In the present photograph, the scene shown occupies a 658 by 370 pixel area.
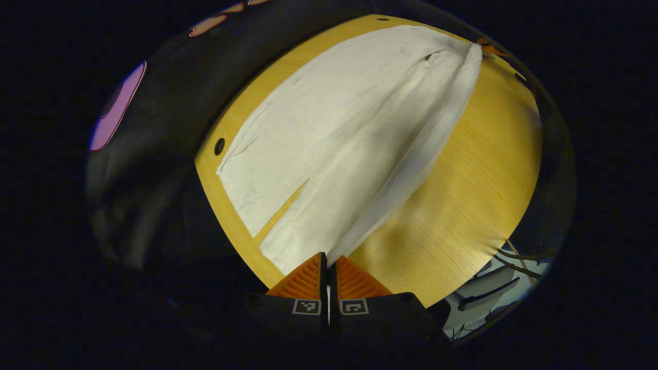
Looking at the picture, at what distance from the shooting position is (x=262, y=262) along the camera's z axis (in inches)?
9.47

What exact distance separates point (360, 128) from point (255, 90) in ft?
0.873

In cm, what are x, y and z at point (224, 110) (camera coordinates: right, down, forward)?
(-26.0, -22.1, 30.5)

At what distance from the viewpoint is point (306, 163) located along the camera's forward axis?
0.207m

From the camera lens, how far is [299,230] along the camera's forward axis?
0.670 ft

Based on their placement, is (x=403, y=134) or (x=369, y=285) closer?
(x=369, y=285)

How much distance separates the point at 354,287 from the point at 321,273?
2.9 cm

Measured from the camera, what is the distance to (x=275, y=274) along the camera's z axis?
231 mm

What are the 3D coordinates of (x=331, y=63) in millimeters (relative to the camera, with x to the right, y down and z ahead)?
(3, -236, 199)

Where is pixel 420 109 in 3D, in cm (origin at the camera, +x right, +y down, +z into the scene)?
(10.6, -10.4, 14.9)

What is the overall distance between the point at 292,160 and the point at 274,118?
0.305ft

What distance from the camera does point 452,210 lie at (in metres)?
0.143

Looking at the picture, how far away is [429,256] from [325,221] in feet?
0.442

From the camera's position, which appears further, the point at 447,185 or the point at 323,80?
the point at 323,80

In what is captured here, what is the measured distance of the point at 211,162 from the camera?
309 millimetres

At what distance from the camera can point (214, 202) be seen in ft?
0.983

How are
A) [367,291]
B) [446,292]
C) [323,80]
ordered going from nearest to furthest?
[367,291], [446,292], [323,80]

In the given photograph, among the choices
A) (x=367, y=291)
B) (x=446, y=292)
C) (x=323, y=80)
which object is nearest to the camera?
(x=367, y=291)

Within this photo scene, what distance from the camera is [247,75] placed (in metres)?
0.267

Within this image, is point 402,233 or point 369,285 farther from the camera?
point 402,233

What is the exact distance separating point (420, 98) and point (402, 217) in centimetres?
16.1

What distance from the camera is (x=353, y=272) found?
10.1 cm

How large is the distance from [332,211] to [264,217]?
0.114 m
